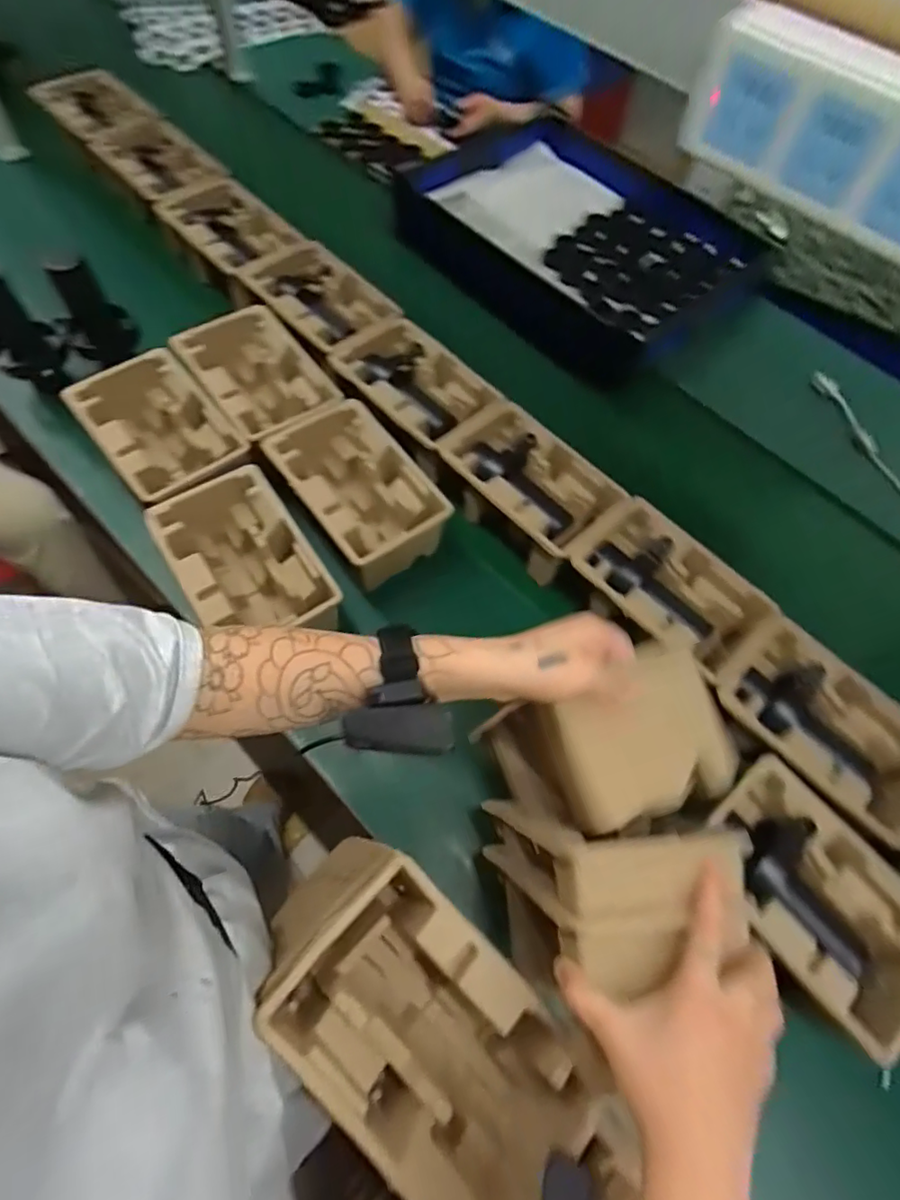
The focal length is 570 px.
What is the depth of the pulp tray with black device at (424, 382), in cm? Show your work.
Edges: (357, 334), (463, 423)
Physical size ~ 20.7 cm
Apparent size = sqrt((463 - 357)**2 + (423 - 334)**2) = 138 px
Depth = focal length * physical size / apparent size = 570 * 20.7 / 138 = 85.5 cm
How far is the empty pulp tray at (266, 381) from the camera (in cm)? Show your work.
Edges: (169, 340), (342, 396)
Physical size ~ 26.5 cm
Apparent size = sqrt((342 - 169)**2 + (396 - 340)**2) = 182 px
Depth = focal length * physical size / apparent size = 570 * 26.5 / 182 = 83.0 cm
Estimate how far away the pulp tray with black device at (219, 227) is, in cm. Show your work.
Edges: (174, 194), (236, 274)
Physical size ~ 17.3 cm
Apparent size = sqrt((236 - 174)**2 + (274 - 194)**2) = 101 px
Depth = focal length * physical size / apparent size = 570 * 17.3 / 101 = 97.6 cm
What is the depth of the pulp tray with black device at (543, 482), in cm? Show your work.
Edges: (455, 430), (577, 534)
Physical size ~ 22.8 cm
Apparent size = sqrt((577 - 455)**2 + (534 - 430)**2) = 160 px
Depth = focal length * physical size / apparent size = 570 * 22.8 / 160 = 81.2 cm
